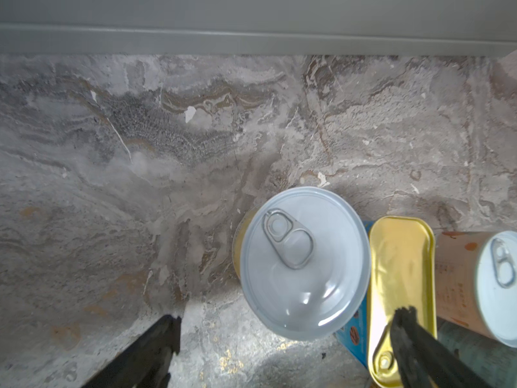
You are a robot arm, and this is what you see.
The side-to-side move that centers the gripper on the gold tin seen at 401,265 is 0.08 meters to the right.
The yellow can seen at 304,262 lies ahead of the gripper tips, along the gripper axis, by 0.03 meters.
Along the tool axis, the orange can seen at 508,285 sits beyond the tool tip by 0.05 meters.
Aligning the TCP with the yellow can seen at 304,262 requires a shift to the right.
With respect to the fingers, the orange can seen at 508,285 is located on the right.
Along the gripper's pointing direction, the gold tin seen at 401,265 lies ahead of the fingertips by 0.05 meters.
